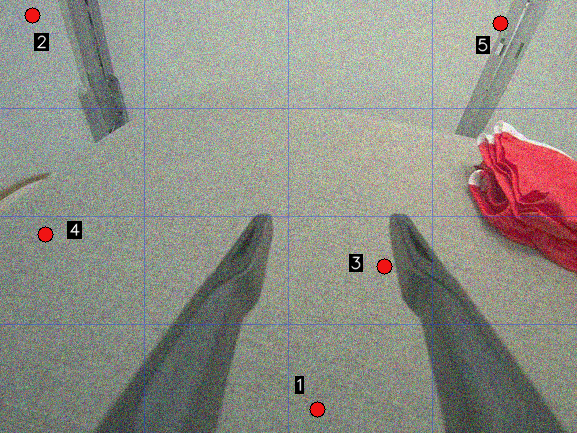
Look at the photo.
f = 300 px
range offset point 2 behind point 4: 0.308m
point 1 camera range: 0.174m
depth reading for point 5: 0.574m
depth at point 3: 0.234m
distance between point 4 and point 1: 0.241m
